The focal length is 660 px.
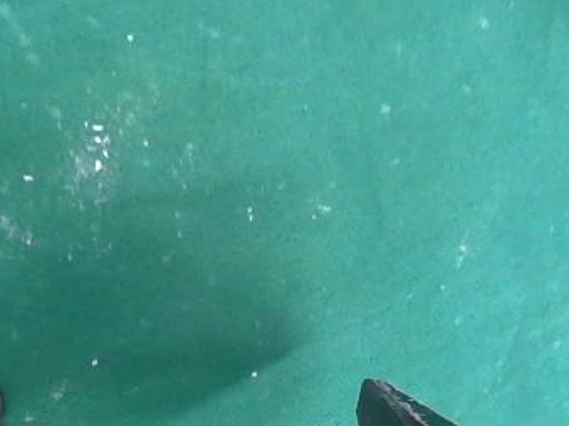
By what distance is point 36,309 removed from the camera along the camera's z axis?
0.454 feet

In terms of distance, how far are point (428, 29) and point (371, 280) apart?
61 mm

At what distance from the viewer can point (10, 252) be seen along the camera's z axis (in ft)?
0.436

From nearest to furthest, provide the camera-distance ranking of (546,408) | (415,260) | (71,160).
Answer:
(71,160)
(415,260)
(546,408)

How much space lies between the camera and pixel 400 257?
0.173m

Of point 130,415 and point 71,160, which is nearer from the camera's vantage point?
point 71,160

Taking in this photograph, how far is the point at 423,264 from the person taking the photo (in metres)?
0.176

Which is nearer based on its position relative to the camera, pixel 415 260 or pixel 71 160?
pixel 71 160

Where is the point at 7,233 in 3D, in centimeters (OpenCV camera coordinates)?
(-5.8, 0.4, 13.2)

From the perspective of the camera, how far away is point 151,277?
14.7 cm

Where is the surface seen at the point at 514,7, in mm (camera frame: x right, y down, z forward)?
(53, -47, 164)

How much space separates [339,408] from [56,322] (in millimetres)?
82

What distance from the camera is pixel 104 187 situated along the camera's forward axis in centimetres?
13.7

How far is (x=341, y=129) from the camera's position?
0.155 meters

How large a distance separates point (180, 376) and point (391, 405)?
0.188 ft

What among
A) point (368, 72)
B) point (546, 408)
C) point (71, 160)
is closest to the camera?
point (71, 160)

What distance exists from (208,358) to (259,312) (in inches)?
0.66

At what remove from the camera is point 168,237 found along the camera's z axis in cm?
14.6

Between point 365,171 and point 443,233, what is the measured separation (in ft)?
0.101

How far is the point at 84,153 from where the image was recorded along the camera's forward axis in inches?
5.26

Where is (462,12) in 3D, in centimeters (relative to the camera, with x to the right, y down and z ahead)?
(4.0, -4.5, 15.9)
